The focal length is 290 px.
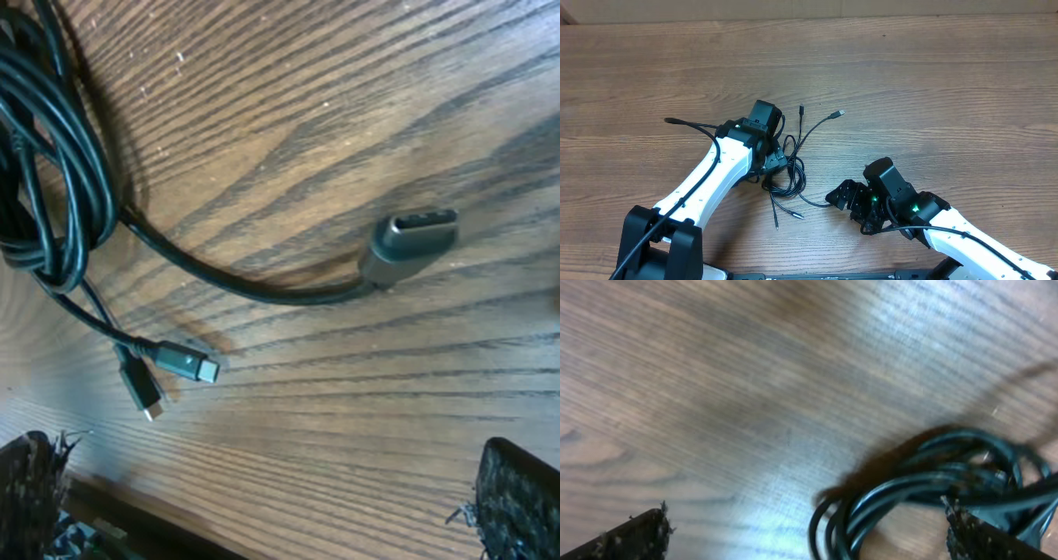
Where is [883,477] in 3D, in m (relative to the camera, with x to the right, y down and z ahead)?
(0.038, 0.030, 0.148)

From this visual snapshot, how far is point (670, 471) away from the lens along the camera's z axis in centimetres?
16.1

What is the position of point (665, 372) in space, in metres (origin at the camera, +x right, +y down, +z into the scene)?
(-0.073, -0.024, 0.146)

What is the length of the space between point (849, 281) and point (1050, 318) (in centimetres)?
8.9

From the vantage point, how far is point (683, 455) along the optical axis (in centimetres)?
15.8

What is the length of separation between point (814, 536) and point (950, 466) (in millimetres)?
83

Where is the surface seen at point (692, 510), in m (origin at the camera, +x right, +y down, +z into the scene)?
(-0.068, 0.053, 0.167)

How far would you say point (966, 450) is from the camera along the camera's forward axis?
5.58 inches

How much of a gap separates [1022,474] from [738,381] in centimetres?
15.0

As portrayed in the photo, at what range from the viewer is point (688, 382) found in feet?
0.480

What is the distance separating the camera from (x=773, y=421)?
5.83 inches

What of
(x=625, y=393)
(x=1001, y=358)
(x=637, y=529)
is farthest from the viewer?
(x=625, y=393)

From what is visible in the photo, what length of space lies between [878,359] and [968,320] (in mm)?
42

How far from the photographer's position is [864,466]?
5.92 inches

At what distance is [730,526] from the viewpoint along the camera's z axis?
0.168m

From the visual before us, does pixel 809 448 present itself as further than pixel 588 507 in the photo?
No

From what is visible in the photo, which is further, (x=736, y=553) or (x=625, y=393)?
(x=736, y=553)

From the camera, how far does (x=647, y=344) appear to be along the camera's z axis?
143mm

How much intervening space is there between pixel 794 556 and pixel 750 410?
3.60 inches

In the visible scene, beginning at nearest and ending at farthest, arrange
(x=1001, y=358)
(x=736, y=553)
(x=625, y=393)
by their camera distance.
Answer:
(x=1001, y=358), (x=625, y=393), (x=736, y=553)

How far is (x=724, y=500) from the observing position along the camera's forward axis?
16.3cm

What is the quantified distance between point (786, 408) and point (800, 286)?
5.7 centimetres
